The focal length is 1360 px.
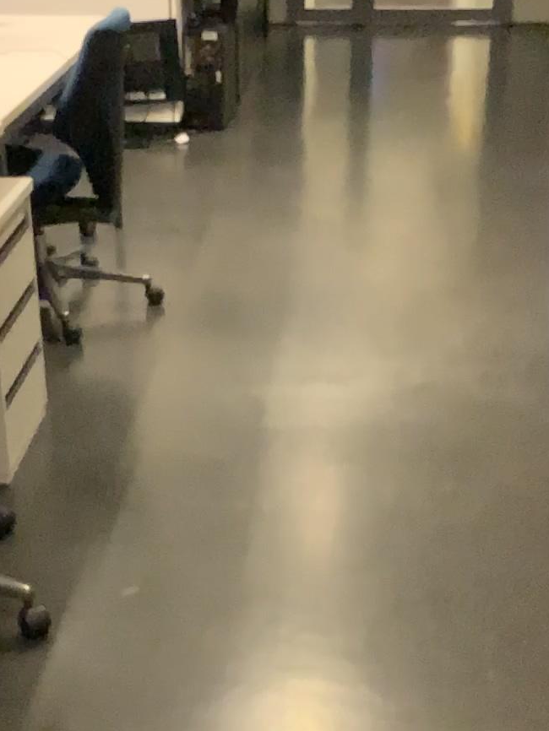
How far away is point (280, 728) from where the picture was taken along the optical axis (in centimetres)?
229

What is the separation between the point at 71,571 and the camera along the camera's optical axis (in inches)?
109

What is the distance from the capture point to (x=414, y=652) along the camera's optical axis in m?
2.50

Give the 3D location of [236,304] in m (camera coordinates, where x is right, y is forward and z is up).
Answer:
(-0.12, 4.24, 0.19)

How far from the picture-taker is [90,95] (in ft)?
13.1

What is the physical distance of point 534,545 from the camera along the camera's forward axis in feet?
9.42

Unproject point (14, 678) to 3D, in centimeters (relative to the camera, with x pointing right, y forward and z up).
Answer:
(-47, 243, -57)

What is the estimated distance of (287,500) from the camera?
305cm

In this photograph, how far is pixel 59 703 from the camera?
2361 millimetres

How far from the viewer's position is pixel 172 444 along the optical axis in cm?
333

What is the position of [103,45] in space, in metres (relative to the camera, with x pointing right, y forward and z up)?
(-0.50, 3.98, 0.92)

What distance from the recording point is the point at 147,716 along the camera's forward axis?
2.33 meters
